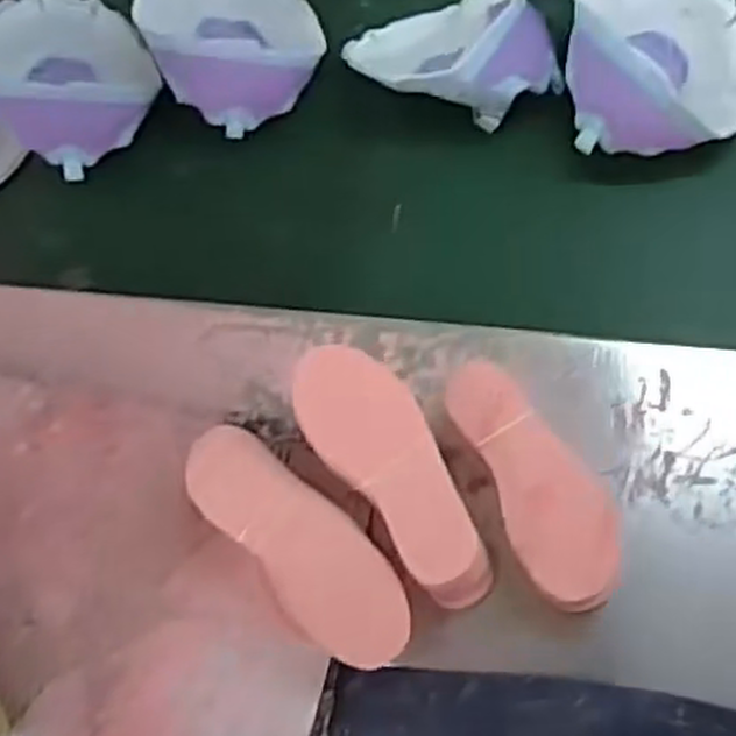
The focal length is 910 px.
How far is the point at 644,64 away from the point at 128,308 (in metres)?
0.42

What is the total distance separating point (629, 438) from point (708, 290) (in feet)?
0.42

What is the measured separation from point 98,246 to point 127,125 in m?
0.10

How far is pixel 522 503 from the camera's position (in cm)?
54.9

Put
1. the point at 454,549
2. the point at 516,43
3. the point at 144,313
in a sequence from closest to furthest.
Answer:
the point at 454,549, the point at 516,43, the point at 144,313

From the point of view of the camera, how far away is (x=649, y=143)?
629mm

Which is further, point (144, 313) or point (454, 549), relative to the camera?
point (144, 313)

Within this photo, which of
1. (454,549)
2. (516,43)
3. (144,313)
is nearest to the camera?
(454,549)

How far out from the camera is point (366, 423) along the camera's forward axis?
0.54m

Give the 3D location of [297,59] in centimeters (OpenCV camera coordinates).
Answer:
(-5.1, -23.5, 73.0)

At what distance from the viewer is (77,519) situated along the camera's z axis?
2.197ft

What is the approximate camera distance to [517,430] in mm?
564

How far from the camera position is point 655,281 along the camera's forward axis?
0.66 metres

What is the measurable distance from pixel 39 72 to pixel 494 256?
15.10 inches

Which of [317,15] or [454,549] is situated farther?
[317,15]

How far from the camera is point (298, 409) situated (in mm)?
549

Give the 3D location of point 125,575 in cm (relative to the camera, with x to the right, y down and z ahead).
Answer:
(-16.5, 14.5, 64.8)

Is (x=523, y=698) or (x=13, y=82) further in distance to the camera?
(x=13, y=82)

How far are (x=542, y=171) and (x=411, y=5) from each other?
180 millimetres

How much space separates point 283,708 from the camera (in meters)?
0.61

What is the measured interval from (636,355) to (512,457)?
13.2 centimetres

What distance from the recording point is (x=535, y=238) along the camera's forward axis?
2.248 feet

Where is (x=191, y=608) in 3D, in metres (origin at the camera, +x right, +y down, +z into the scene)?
(-0.119, 0.167, 0.638)
